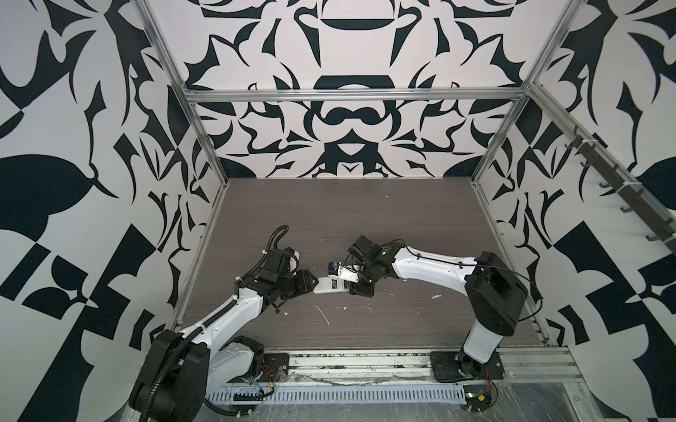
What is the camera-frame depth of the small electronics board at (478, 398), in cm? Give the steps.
Edges: (464, 398), (492, 398)
True span ≈ 7.6 cm
Span in the image = 492 - 464 = 28 px
Focal length ≈ 270 px
Distance from the camera = focal length × true span / span in the image = 270 × 7.6 / 28 = 73.3 cm
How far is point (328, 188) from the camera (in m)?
1.227
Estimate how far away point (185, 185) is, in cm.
97.8
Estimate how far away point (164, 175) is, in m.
0.868
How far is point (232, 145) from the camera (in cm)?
113.4
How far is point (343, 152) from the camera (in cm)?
116.3
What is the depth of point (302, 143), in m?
1.122
